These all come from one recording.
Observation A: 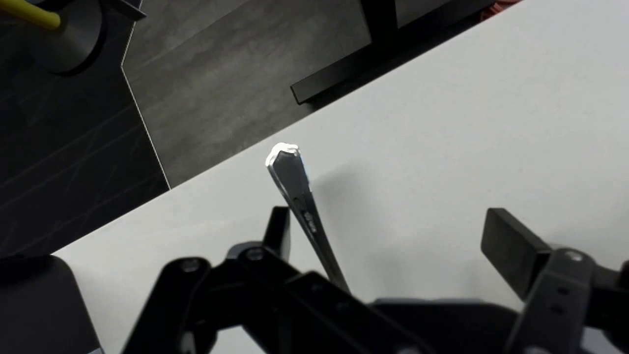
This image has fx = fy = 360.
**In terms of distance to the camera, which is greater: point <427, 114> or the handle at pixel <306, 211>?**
Point <427, 114>

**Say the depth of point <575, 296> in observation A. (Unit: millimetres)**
88 millimeters

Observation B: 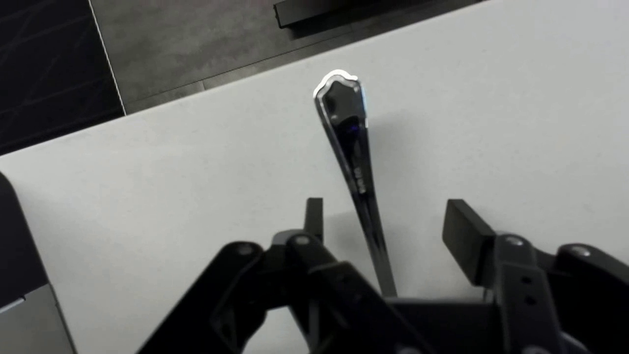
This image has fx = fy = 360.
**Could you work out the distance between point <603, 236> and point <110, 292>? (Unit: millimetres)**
268 millimeters

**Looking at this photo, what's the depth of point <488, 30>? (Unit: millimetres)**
170 millimeters

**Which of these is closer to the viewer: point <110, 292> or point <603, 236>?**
Point <603, 236>

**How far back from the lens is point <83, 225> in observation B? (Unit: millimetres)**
212 millimeters

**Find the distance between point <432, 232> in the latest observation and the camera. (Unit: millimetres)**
186 millimeters

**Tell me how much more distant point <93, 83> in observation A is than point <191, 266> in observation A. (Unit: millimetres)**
1284 millimeters

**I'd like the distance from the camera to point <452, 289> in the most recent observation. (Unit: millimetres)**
189 millimeters

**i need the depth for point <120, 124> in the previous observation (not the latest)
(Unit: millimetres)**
1361 millimeters

